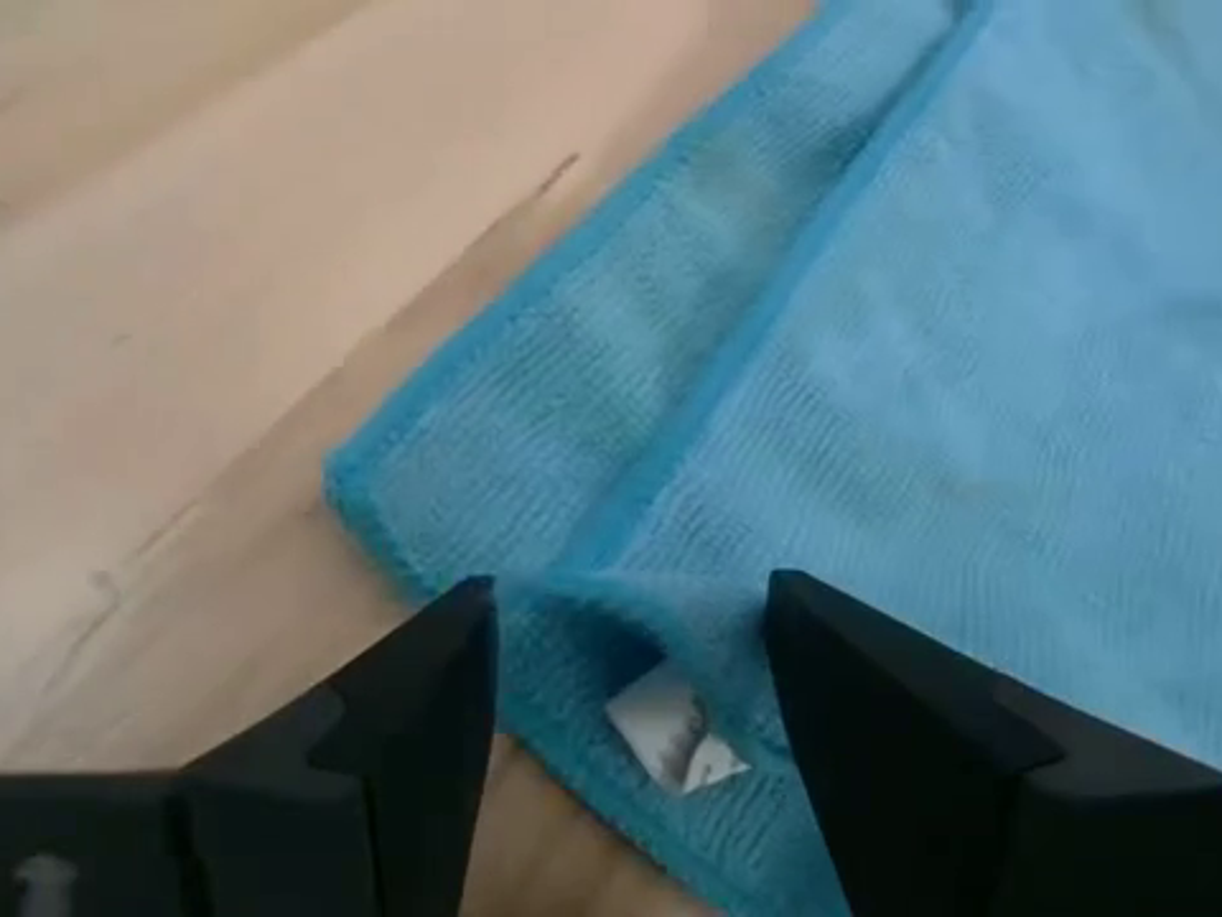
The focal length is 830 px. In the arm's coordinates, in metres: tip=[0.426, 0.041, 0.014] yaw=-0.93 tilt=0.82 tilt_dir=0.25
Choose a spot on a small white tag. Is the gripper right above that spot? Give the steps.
Small white tag: at (660, 727)
Where the gripper would land: (602, 623)
Error right in the image ≈ 0.010 m
Error up in the image ≈ -0.014 m
Image right, in the arm's axes = (cos(yaw), sin(yaw)) = (cos(-0.93), sin(-0.93)) = (0.598, -0.802)
Image up, in the arm's axes = (-sin(yaw), cos(yaw)) = (0.802, 0.598)
Move = error right × image right + error up × image up = 0.010 × (0.598, -0.802) + (-0.014) × (0.802, 0.598) = (-0.005, -0.016) m
Target = tip + move = (0.426, 0.041) + (-0.005, -0.016) = (0.421, 0.025) m
Distance to move = √((-0.005)² + (-0.016)²) = 0.017 m
Lined up (within 0.02 m)? 0.017 < 0.02, so yes
